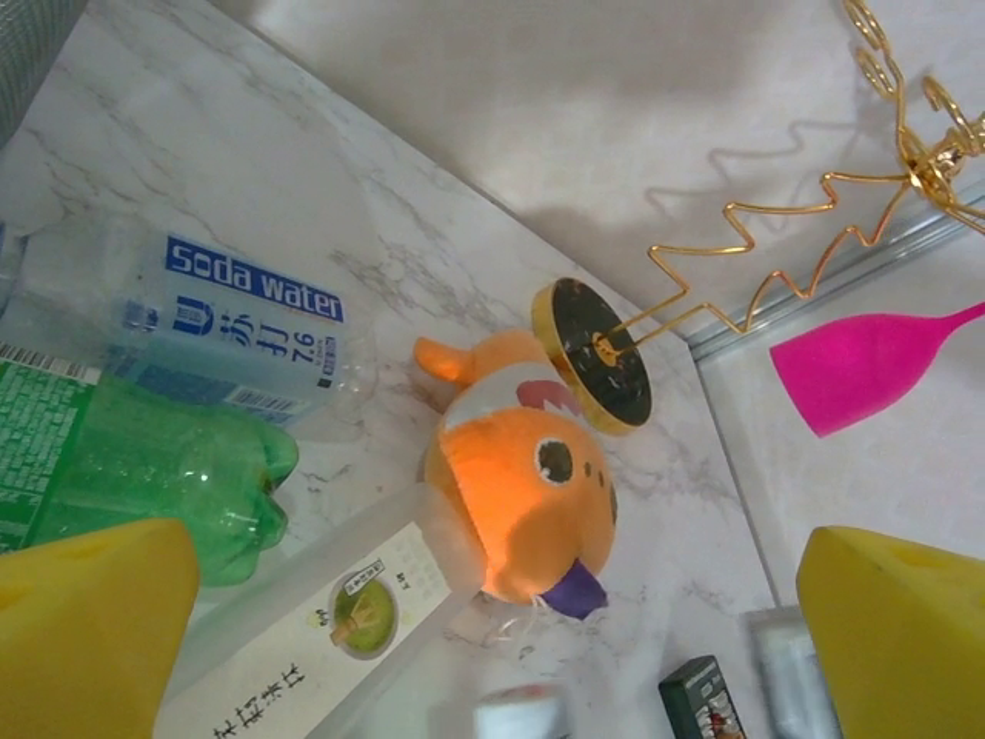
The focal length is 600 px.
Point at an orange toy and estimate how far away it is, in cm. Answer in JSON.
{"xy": [514, 454], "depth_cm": 27.5}
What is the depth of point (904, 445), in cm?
64.4
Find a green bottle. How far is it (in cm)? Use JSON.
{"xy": [100, 453], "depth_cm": 17.2}
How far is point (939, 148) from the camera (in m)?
0.391
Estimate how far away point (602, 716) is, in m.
0.362
